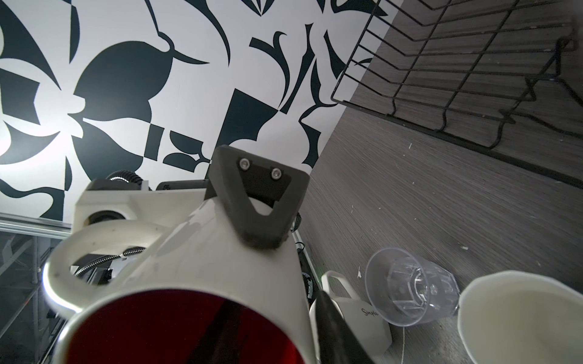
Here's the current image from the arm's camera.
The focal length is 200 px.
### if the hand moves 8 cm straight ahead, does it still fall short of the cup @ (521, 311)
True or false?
false

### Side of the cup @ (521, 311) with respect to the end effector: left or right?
Going by the photo, right.

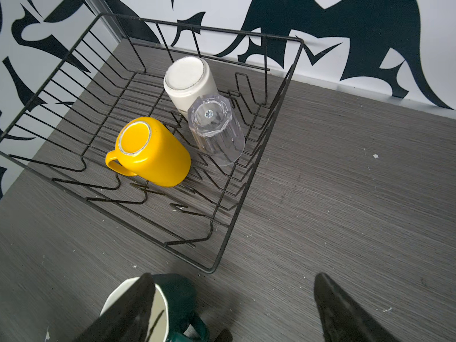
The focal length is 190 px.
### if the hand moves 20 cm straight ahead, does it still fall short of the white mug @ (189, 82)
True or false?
true

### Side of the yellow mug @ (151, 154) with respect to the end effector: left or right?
Going by the photo, left.

